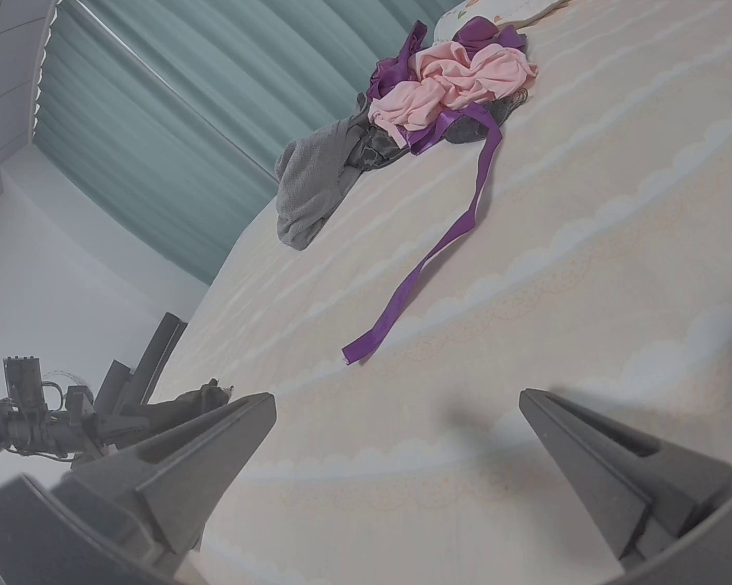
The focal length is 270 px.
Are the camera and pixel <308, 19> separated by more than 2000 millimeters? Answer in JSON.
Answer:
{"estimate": false}
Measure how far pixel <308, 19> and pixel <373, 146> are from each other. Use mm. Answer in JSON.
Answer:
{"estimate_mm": 1294}
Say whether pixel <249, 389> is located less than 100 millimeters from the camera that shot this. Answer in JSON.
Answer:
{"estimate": false}
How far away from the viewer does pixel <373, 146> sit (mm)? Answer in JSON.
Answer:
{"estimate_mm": 396}
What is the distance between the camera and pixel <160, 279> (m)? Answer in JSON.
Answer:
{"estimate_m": 2.316}
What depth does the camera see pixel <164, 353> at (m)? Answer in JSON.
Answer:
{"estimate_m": 2.145}
